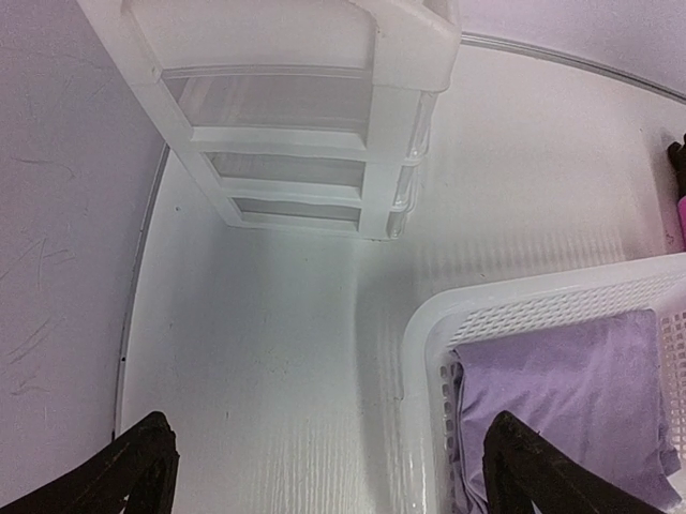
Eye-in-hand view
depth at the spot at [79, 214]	26 cm.
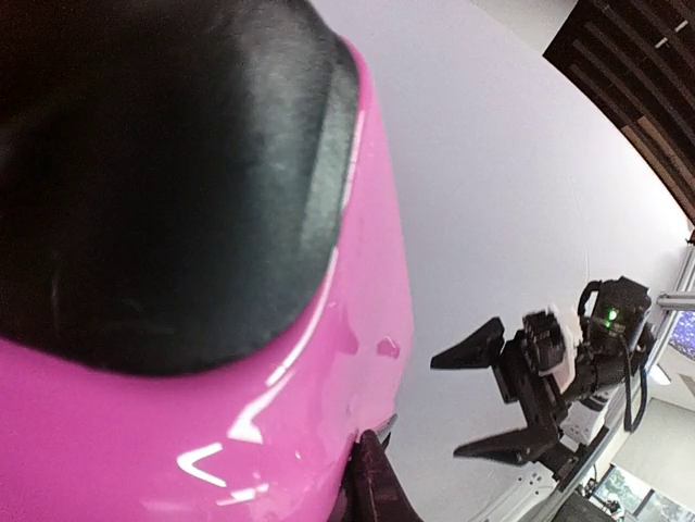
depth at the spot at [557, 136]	57 cm.
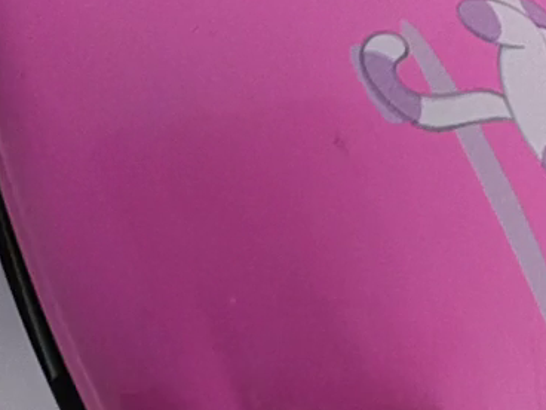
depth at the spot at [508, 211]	12 cm.
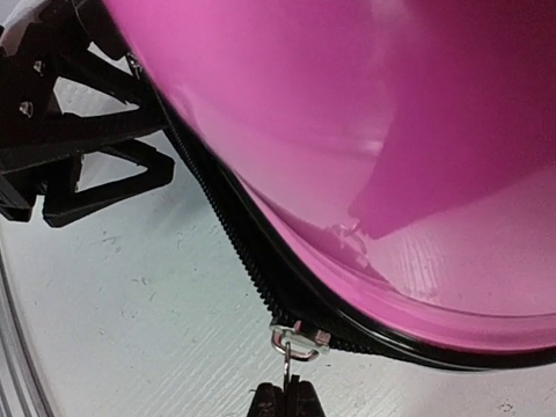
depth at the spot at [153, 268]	28 cm.
